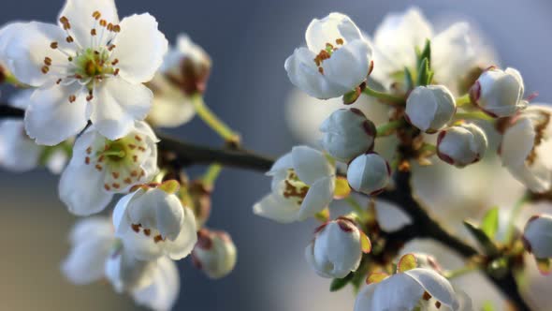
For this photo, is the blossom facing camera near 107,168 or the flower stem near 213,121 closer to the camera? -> The blossom facing camera
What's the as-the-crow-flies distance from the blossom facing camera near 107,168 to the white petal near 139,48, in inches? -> 0.6 in
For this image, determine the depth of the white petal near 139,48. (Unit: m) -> 0.126 m
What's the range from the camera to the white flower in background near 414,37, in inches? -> 5.6 in
